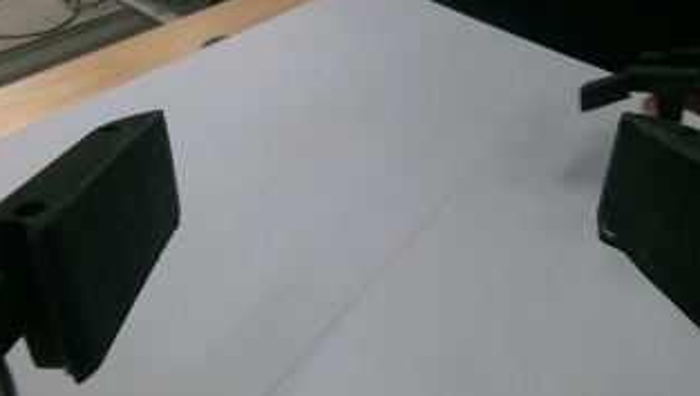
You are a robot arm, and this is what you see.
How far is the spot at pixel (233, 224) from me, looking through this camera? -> 34.0 cm.
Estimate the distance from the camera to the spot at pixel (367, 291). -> 31.4 cm.
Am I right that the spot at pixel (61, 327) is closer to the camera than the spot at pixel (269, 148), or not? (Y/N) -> Y.
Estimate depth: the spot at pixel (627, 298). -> 32.9 cm.
